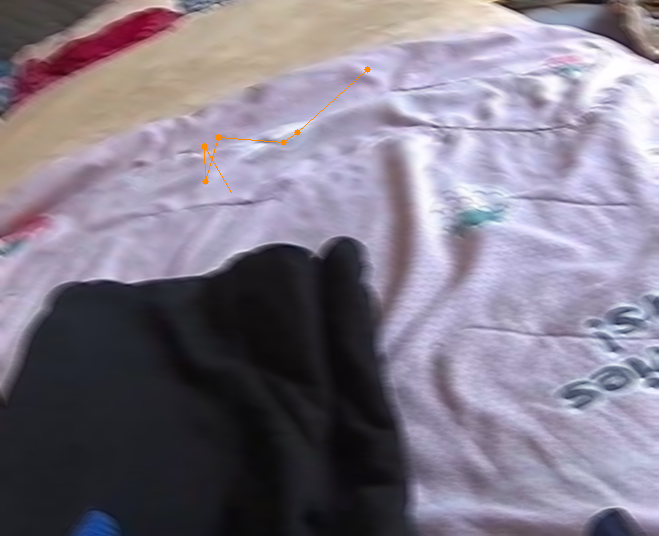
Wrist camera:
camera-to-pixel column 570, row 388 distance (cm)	24
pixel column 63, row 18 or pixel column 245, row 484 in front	pixel column 245, row 484
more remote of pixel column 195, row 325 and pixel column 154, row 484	pixel column 195, row 325
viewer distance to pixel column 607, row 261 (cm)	30
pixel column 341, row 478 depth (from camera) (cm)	20
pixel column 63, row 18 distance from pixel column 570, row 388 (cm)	197
